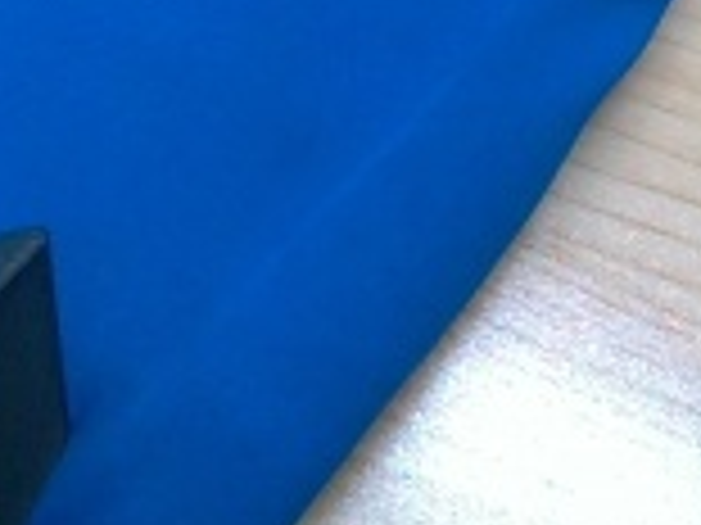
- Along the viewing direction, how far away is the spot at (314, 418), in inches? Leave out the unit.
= 3.5
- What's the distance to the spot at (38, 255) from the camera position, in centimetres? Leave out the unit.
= 8.6
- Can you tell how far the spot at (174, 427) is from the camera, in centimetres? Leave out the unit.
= 9.0
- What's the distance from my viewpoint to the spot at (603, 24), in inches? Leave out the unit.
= 4.2
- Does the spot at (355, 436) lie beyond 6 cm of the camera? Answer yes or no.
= yes
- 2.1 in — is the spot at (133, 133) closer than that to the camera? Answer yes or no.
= no
